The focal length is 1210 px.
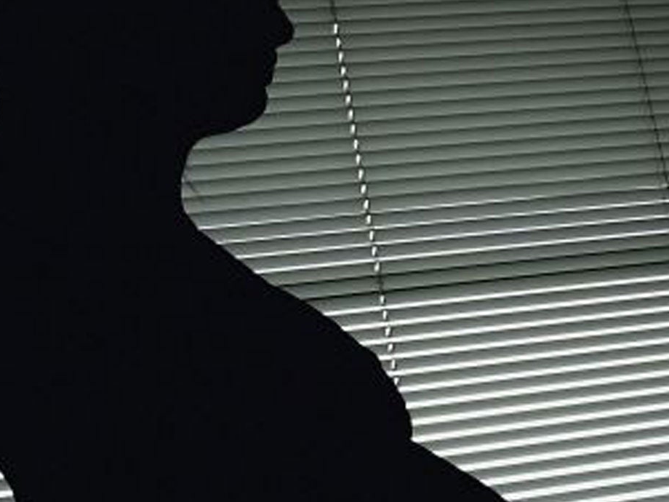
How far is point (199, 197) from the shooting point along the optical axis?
75.8 inches

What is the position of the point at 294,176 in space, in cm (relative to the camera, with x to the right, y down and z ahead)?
(-7, -12, 205)

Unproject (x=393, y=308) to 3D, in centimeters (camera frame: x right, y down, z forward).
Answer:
(10, 10, 201)

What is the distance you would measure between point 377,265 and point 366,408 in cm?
127

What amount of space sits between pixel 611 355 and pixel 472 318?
0.25 metres

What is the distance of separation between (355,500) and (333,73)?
151 centimetres

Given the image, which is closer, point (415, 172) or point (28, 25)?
point (28, 25)

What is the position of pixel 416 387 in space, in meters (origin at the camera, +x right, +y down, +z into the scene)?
(0.13, 0.22, 1.96)

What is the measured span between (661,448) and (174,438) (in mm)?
1455

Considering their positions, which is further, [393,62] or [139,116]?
[393,62]

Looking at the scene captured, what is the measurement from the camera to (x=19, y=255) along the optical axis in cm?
69

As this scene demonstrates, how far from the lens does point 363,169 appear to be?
2087 mm

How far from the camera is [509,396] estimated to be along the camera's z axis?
197 centimetres

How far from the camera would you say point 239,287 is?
2.57 ft

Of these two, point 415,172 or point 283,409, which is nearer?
point 283,409

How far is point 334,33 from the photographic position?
2.18 metres

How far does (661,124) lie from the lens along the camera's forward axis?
221cm

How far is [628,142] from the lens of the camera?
2198mm

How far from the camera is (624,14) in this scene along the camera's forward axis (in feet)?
7.56

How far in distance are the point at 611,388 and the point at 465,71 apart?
63cm

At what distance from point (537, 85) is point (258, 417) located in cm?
162
